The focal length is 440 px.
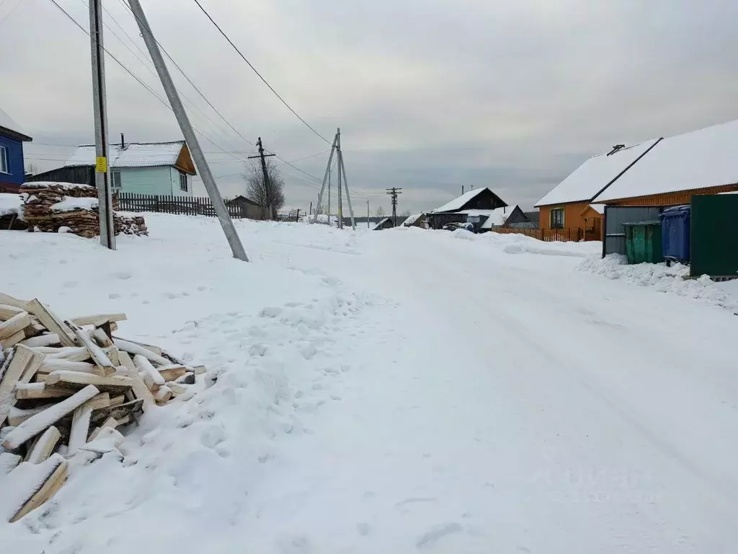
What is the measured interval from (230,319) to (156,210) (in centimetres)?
2154

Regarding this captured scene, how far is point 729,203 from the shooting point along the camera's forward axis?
904 centimetres

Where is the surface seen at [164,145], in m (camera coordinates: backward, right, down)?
(-34.84, -16.35, -10.53)

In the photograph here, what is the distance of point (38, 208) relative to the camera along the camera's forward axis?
1005 cm

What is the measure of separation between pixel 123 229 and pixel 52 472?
10.3 metres

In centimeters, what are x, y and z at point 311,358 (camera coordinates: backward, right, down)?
(-531, -70, 99)

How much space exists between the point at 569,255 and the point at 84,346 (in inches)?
719

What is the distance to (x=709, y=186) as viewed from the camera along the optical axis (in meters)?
18.4

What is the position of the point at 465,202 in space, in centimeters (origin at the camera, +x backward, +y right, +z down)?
(-6272, 1397, -1075)

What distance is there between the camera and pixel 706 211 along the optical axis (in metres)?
9.13

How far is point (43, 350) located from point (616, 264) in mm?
12316

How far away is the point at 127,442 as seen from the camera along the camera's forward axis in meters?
3.26

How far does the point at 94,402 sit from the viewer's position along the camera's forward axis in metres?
3.26

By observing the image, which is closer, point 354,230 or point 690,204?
point 690,204

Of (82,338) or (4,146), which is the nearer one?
(82,338)

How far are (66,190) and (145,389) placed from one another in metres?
9.00

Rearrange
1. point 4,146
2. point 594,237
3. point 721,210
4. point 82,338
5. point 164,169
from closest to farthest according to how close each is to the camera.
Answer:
point 82,338 → point 721,210 → point 4,146 → point 594,237 → point 164,169

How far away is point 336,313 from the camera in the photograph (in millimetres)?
7328

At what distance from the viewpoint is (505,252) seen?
1802 cm

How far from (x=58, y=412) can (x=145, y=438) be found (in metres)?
0.61

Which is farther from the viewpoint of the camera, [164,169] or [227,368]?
[164,169]

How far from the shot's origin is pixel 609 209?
41.7 feet

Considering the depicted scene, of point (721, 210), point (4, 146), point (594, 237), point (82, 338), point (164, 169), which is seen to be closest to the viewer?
point (82, 338)
